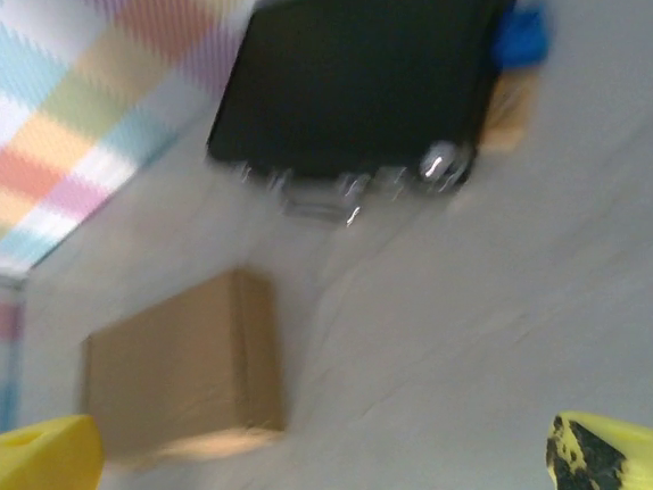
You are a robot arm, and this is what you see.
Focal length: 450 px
* **lateral correction for the box located at (179, 364):** left
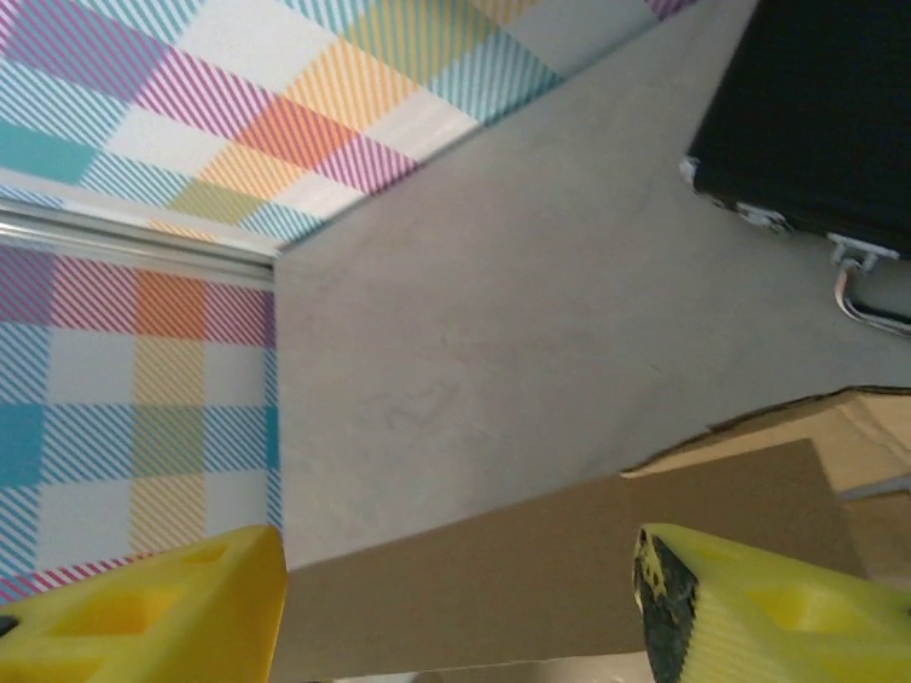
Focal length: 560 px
* **lateral correction for the black hard case located at (826, 114):** right
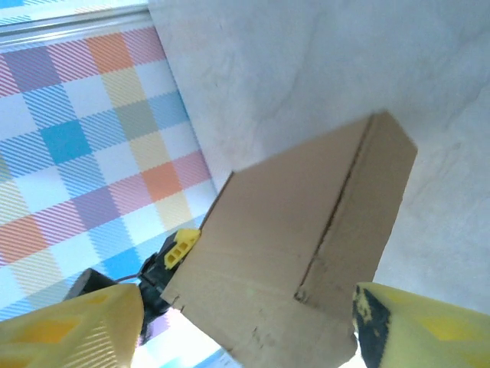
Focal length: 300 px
* **lateral correction for the paper box located at (306, 245):** right
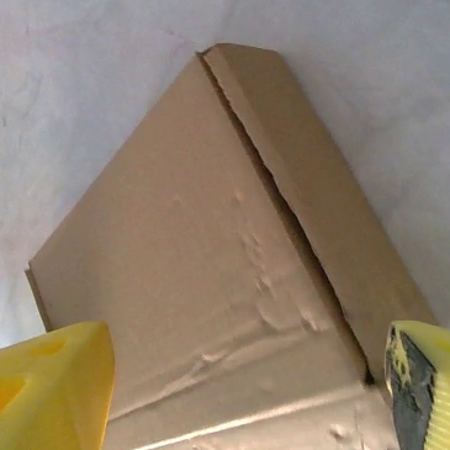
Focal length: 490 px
* **lateral correction for the box located at (210, 298):** left
